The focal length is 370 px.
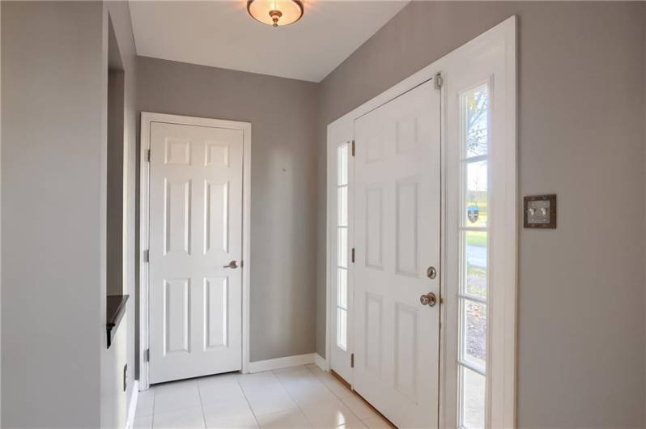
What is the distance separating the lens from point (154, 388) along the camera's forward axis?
2834mm

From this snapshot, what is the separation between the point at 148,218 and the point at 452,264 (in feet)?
7.25

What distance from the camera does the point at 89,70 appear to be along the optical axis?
1.28 m

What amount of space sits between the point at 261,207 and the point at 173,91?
114 centimetres

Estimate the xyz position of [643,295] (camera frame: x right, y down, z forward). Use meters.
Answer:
(0.96, 0.24, 1.12)

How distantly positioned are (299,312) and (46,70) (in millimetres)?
2612

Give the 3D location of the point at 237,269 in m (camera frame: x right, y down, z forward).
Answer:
(-0.71, 0.46, 3.13)

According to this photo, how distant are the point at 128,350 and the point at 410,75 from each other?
2.39 meters

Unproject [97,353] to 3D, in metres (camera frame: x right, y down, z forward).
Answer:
(-0.76, 0.47, 1.27)

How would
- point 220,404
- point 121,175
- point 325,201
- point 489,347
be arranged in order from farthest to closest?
point 325,201
point 220,404
point 121,175
point 489,347

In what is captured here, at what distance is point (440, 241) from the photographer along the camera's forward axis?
191 centimetres

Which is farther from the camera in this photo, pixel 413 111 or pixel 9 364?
pixel 413 111

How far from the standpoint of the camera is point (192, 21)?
235 cm

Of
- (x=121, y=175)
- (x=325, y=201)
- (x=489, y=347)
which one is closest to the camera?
(x=489, y=347)

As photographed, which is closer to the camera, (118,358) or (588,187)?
(588,187)

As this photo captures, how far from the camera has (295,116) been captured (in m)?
3.35

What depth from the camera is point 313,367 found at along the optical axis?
329cm

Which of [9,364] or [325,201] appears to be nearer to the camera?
[9,364]

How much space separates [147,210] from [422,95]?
2.12m

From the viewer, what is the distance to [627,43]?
1160 mm

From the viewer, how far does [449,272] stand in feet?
6.09

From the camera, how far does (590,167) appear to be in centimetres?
125

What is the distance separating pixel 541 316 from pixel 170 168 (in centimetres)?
262
